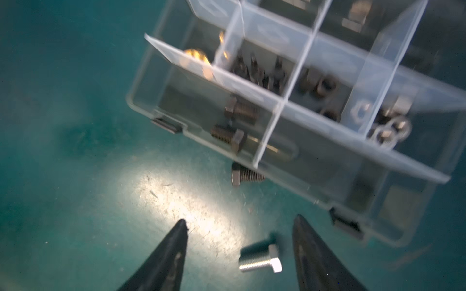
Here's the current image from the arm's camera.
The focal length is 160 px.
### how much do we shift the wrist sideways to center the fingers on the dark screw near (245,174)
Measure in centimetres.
right 1.1 centimetres

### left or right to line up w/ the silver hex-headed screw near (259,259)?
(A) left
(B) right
(B)

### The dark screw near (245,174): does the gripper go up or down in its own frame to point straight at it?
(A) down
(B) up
(A)

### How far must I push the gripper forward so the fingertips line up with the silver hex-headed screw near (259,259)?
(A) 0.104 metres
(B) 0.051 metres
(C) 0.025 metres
(B)

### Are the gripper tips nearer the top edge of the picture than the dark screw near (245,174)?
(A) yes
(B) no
(B)

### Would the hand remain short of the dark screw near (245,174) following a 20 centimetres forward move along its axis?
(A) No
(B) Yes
(A)

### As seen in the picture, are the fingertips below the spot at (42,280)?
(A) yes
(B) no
(B)

